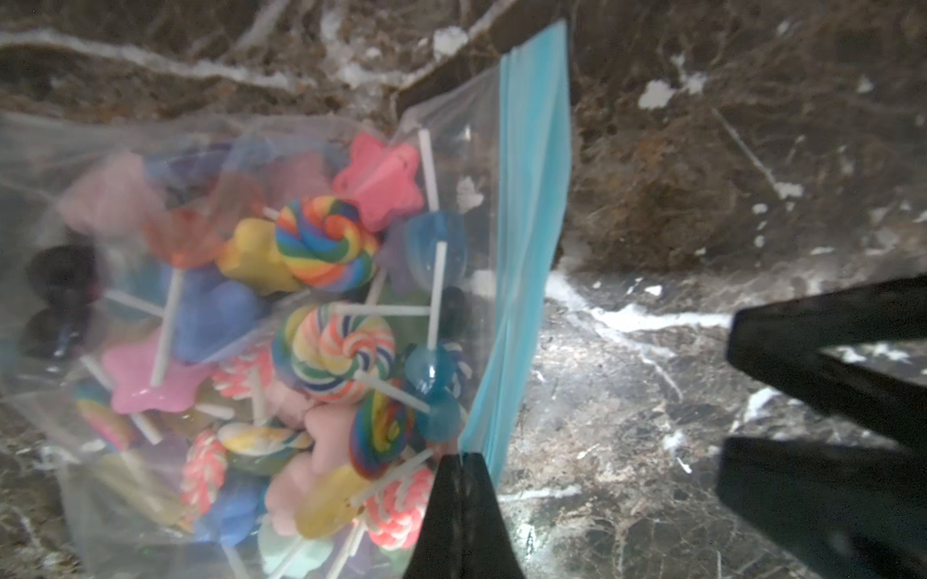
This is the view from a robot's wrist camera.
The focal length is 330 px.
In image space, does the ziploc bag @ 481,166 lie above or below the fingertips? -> above
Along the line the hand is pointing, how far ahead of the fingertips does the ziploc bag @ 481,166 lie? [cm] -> 4.2
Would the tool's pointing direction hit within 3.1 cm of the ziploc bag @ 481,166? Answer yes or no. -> no
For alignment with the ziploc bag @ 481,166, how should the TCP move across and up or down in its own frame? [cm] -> right: 0.7, then up: 7.5
